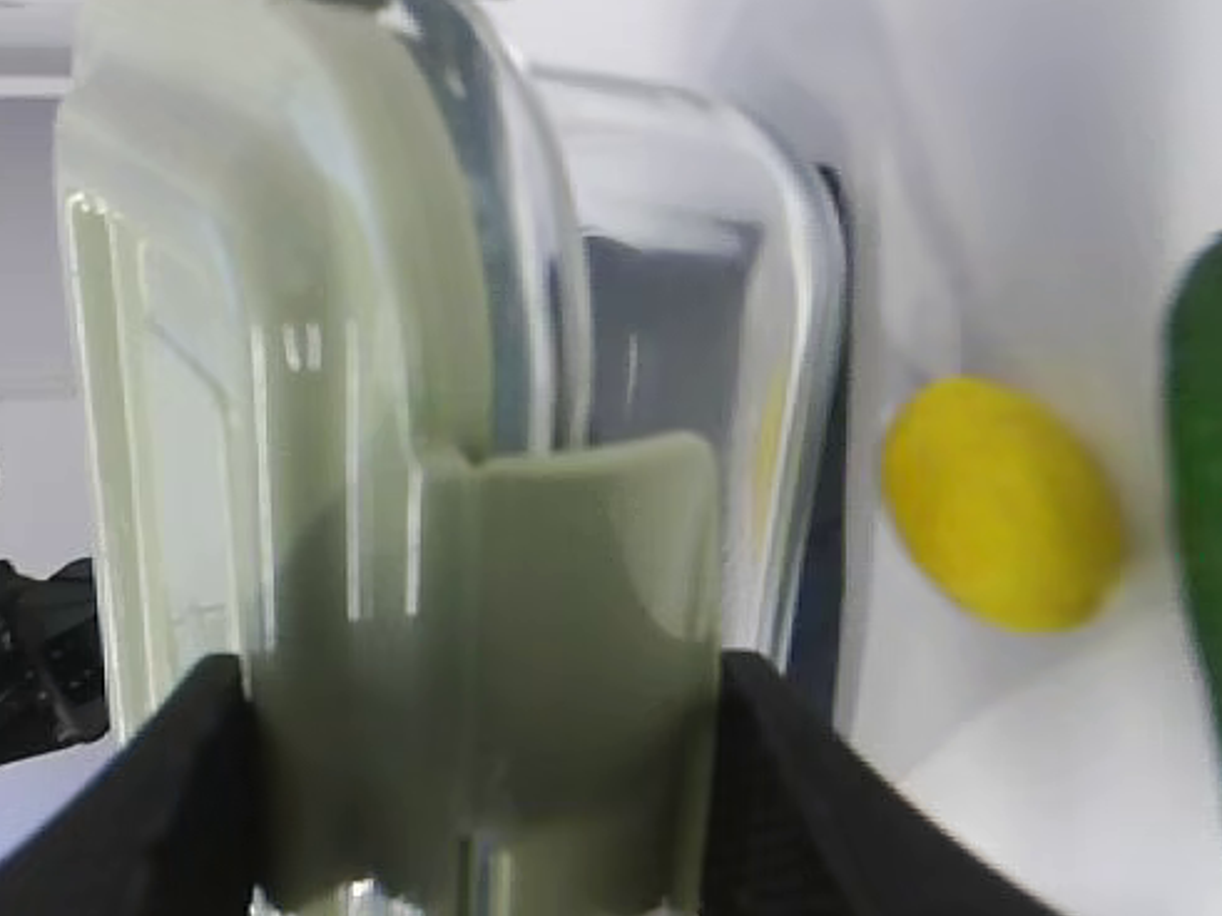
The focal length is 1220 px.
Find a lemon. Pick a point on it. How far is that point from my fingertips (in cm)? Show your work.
Where the fingertips would meet: pixel (477, 735), depth ≈ 12.1 cm
Lemon: pixel (1006, 509), depth ≈ 28.1 cm
Forward = object depth − fingertip depth = 28.1 − 12.1 = 16.0 cm
Right of the fingertips ≈ 12.0 cm
Down from the fingertips ≈ -1.9 cm
Total distance = √(forward² + right² + down²) = √(16.0² + 12.0² + (-1.9)²) = 20.1 cm
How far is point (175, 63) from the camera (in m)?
0.109
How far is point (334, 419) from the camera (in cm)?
8.9
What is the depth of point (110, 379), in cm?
14.6
